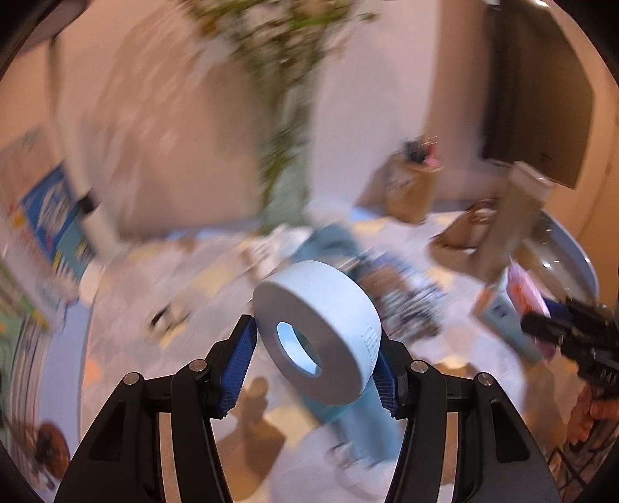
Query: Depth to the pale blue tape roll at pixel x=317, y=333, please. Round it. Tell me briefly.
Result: Its depth is about 0.08 meters.
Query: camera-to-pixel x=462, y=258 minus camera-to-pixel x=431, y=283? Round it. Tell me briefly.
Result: 0.09 meters more distance.
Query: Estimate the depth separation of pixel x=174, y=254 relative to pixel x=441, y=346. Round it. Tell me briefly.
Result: Pixel x=174, y=254 is 0.09 meters farther back.
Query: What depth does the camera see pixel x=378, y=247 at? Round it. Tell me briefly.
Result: About 0.36 meters from the camera.
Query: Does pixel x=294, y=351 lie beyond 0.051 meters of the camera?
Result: Yes
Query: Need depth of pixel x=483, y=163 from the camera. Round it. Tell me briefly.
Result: Roughly 0.47 meters.
